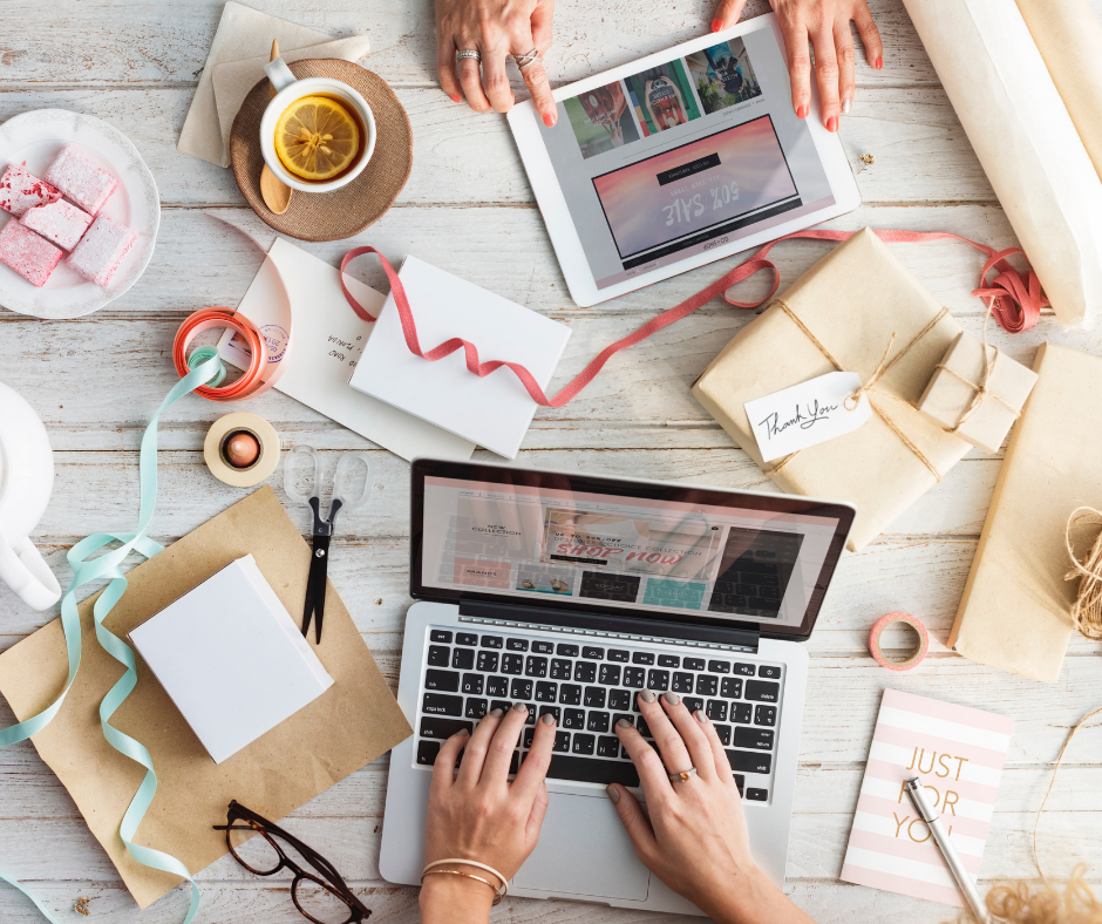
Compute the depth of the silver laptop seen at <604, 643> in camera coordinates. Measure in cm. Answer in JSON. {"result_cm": 75}
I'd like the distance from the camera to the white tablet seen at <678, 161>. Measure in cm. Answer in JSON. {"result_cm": 76}
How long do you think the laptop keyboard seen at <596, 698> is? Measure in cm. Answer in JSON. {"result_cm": 28}
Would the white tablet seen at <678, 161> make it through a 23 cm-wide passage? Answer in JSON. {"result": true}
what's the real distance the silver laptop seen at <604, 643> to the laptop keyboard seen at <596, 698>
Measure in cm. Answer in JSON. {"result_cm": 4}
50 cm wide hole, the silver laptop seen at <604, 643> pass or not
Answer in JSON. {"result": true}
